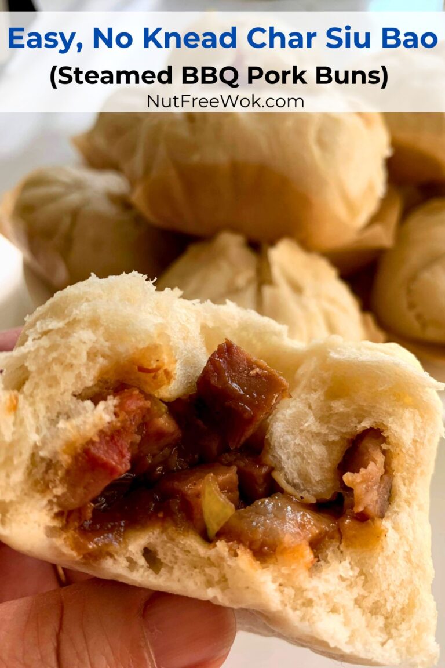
Compute the norm of the vector from the chopped onion piece at pixel column 215, row 506 to the spot at column 339, row 234. Give it in cm.

14.6

Is the diced pork piece at pixel column 277, row 526 located more distant from the camera compared to the bun dough at pixel column 254, row 171? Answer yes or no.

No

please estimate depth for the chopped onion piece at pixel column 215, row 506
Give it in cm.

14.7

For the spot at column 339, row 234 and the spot at column 108, row 385, whose distance to the camera is larger?

spot at column 339, row 234

